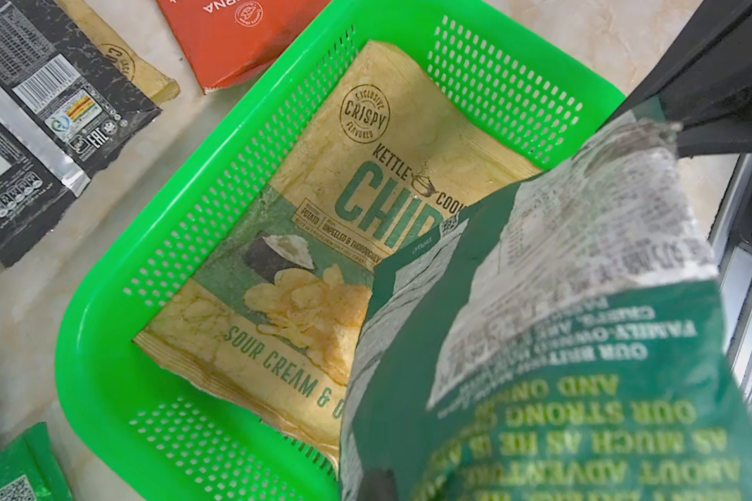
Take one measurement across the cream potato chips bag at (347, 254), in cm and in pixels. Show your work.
Actual size ≈ 28.0 cm
Edge pixels: (232, 401), (459, 112)
Size in pixels = √((459 - 232)² + (401 - 112)²) = 367 px
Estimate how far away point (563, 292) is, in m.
0.091
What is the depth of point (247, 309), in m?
0.336
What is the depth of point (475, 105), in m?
0.415
